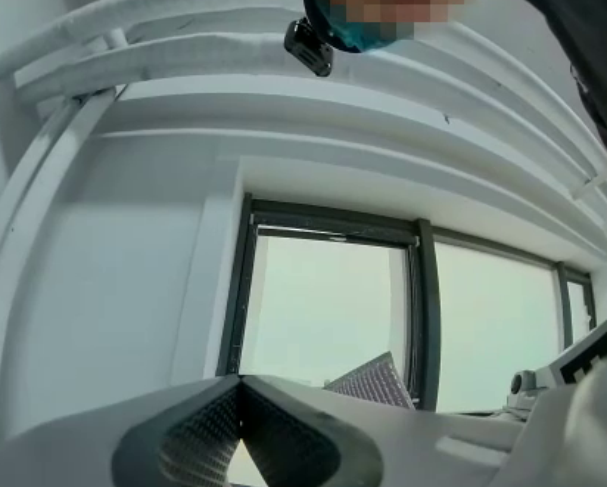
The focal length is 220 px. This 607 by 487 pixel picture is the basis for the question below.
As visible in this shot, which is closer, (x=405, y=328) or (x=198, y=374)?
(x=198, y=374)

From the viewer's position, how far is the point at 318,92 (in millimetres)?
869

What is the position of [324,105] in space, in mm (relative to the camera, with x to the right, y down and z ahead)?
(110, -566, 880)

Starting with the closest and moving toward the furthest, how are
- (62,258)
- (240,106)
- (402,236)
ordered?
1. (62,258)
2. (240,106)
3. (402,236)

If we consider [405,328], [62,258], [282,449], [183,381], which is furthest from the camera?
[405,328]

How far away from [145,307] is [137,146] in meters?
0.728

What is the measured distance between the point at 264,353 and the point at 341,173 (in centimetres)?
81.1

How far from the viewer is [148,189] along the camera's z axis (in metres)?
0.695

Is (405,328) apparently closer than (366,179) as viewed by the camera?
No

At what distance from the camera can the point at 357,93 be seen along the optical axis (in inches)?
35.94

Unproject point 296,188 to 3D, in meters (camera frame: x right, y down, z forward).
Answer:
(-0.025, -0.250, 1.013)

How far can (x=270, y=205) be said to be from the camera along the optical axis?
1.081 meters

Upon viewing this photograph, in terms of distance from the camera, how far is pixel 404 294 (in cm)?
111.4

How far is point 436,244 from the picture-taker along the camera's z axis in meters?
1.253

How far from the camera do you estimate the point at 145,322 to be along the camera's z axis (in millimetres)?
515

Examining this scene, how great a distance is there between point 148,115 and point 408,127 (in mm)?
1180

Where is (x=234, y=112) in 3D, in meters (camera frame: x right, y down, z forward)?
(-0.268, -0.579, 0.879)

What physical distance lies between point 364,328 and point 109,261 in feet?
3.564

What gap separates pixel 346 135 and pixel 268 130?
344mm

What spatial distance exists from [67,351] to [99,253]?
1.214ft

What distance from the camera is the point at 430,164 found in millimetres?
1038

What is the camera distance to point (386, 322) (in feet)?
3.412

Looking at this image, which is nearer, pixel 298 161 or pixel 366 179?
pixel 298 161
